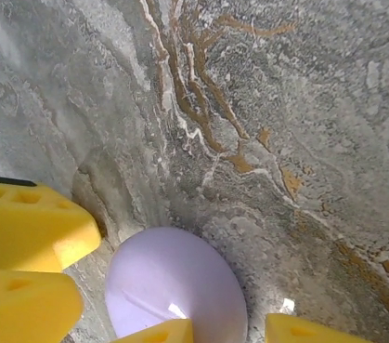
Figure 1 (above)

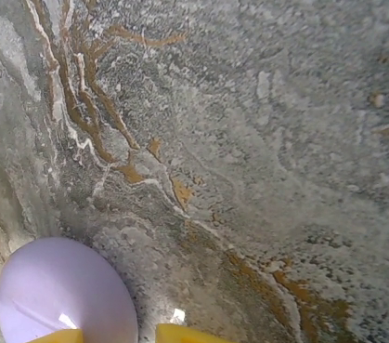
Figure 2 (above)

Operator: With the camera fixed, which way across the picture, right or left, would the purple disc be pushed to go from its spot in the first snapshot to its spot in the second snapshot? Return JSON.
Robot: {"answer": "left"}
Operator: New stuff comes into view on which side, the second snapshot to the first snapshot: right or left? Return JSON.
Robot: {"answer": "left"}
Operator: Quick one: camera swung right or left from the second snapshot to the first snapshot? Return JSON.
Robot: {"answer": "left"}
